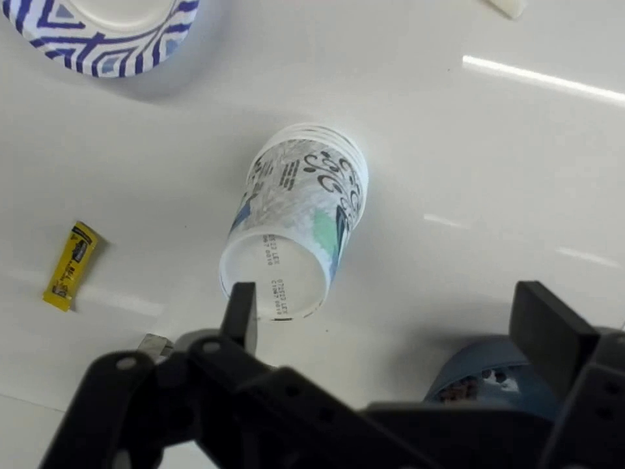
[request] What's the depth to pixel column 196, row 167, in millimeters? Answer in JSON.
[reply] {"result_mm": 387}
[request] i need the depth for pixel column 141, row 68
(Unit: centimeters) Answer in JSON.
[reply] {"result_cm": 31.8}
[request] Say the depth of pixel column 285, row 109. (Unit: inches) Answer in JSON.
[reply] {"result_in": 14.0}
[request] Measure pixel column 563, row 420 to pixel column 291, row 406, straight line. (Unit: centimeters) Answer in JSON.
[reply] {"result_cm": 4.6}
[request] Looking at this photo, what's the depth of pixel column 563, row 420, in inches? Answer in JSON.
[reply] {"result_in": 3.2}
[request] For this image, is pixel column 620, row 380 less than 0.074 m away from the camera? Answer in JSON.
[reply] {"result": false}
